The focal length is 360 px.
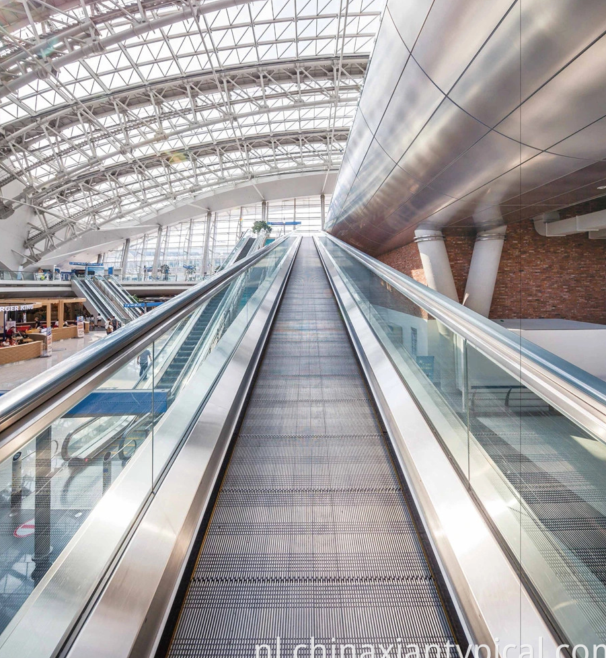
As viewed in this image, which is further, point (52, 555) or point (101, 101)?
point (101, 101)

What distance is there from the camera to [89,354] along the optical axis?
1.25 metres

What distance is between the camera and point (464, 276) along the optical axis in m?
11.2

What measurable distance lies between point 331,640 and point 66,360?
134 cm

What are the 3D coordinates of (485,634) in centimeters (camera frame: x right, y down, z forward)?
(60, 100, 117)

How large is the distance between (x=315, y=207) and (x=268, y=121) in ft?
45.8

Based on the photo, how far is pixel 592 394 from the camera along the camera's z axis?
918 millimetres

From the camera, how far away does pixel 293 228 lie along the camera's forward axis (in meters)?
42.0

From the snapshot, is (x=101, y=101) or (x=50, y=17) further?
(x=101, y=101)

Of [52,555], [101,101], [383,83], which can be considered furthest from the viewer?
[101,101]

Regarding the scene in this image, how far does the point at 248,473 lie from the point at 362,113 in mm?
7814

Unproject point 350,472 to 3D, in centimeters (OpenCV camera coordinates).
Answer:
(28, 85, 215)

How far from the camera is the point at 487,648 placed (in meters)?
1.14

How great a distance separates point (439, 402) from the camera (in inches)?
80.4

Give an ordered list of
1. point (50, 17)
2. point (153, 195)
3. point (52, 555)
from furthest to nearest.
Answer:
point (153, 195) → point (50, 17) → point (52, 555)

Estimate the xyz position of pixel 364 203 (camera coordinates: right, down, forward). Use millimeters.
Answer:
(1924, -3886, 11351)

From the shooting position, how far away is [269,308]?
5.52 m

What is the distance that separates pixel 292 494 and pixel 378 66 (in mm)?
6589

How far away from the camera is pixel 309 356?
13.1 feet

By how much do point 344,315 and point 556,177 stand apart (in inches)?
146

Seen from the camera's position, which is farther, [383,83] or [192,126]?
[192,126]

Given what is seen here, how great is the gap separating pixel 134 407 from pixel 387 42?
607cm

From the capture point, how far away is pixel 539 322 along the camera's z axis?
996 cm
